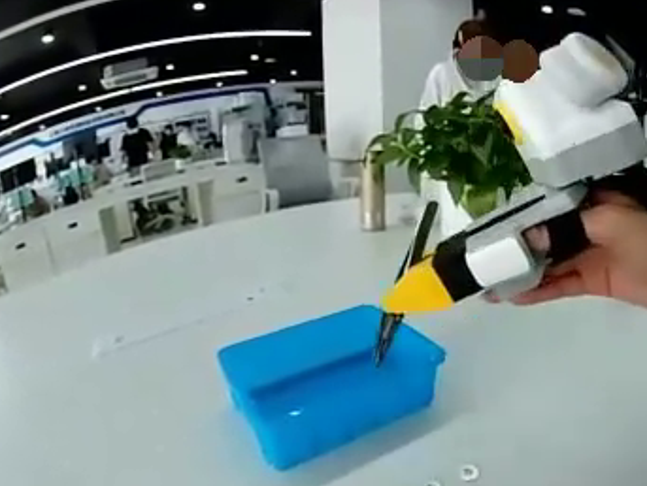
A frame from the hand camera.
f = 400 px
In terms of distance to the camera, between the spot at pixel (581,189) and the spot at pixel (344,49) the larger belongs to the spot at pixel (344,49).
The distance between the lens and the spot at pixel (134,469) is 0.27m.
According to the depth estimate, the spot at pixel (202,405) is 0.35m from the camera.
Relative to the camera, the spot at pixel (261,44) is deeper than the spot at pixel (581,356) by 4.56m.
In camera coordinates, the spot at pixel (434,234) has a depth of 0.84m.
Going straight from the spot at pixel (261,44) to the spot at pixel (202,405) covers 5.49m.
